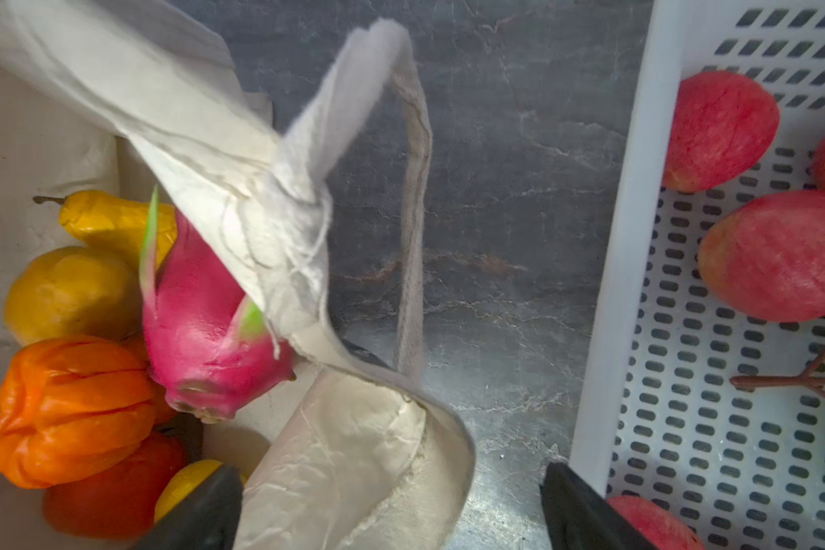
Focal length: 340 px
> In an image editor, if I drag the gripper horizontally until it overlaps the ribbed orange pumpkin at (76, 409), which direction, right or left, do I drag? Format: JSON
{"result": "left"}
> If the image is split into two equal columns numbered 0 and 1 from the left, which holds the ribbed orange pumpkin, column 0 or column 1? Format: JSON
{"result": "column 0"}
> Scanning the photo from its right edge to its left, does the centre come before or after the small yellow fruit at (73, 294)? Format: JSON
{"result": "before"}
